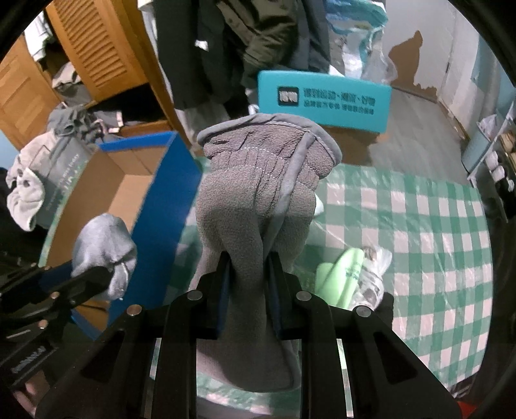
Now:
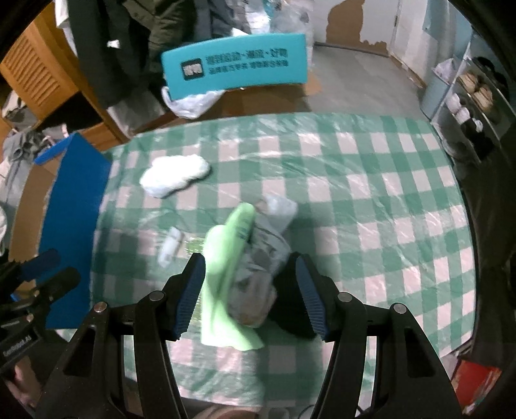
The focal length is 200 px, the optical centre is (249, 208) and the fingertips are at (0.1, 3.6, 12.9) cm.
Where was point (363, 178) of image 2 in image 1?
[430, 236]
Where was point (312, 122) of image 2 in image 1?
[401, 182]
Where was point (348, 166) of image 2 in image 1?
[421, 224]
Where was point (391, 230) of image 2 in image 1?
[443, 280]
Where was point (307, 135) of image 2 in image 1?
[397, 193]
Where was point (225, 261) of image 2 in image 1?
[339, 296]
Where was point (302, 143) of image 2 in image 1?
[393, 200]
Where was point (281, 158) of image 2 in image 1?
[377, 210]
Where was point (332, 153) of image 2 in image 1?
[412, 212]
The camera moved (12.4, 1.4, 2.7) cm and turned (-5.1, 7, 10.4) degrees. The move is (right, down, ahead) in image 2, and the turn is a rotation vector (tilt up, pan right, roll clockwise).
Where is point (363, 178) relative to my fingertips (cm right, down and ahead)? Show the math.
Match in image 1: (430, 236)
Lens distortion: too large to triangulate
Estimated depth ≈ 24.7 cm
Right of the camera ≈ 16.1 cm
Down from the camera ≈ -4.3 cm
From the fingertips = (right, down, depth) - fingertips = (16.1, -4.3, 24.7) - (0.1, 3.6, 12.9) = (16.0, -7.9, 11.8) cm
Between the fingers? no
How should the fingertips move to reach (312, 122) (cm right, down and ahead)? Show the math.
Match in image 1: (401, 182)
Lens distortion: too large to triangulate
Estimated depth ≈ 27.2 cm
Right of the camera ≈ 9.5 cm
Down from the camera ≈ -13.0 cm
From the fingertips = (right, down, depth) - fingertips = (9.5, -13.0, 27.2) - (0.1, 3.6, 12.9) = (9.4, -16.6, 14.3) cm
Between the fingers? no
